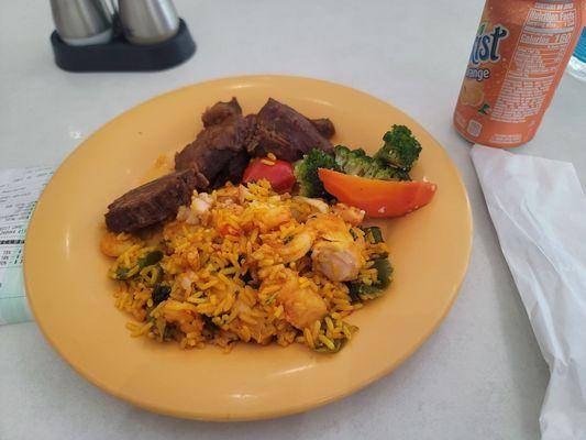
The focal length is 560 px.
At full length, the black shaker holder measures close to 132 millimeters.
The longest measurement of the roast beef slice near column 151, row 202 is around 65 millimeters.
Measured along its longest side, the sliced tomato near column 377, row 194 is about 69 millimeters.
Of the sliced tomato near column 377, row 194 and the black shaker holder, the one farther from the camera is the black shaker holder.
